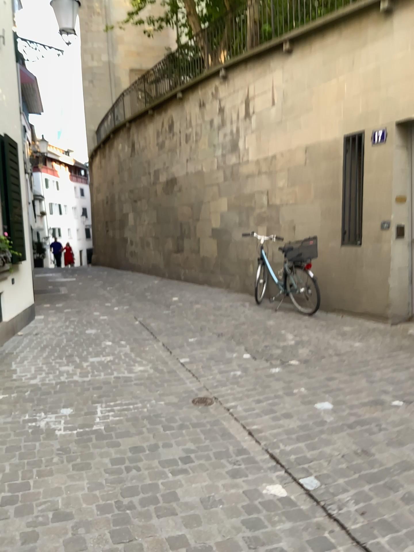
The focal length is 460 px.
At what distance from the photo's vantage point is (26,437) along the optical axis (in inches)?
114

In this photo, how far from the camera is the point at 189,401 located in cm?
362

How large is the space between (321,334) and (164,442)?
8.58 feet

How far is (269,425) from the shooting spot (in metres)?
3.14

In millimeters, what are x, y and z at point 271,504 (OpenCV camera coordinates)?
(316, 1130, 2229)

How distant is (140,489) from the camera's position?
92.1 inches

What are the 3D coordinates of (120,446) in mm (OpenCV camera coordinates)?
(-516, 1067, 2799)

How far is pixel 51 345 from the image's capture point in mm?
4965

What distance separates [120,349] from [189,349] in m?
0.74

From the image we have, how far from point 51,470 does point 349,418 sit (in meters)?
1.94

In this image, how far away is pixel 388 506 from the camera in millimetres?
2191

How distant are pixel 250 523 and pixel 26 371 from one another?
2731 millimetres

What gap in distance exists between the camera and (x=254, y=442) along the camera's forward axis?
2.90 metres

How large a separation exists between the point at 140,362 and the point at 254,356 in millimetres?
1134

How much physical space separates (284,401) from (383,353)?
1.28m

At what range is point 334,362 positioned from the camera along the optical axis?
418cm

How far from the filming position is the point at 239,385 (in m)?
3.95

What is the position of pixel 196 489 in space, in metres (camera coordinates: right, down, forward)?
(-0.05, 1.12, 2.36)
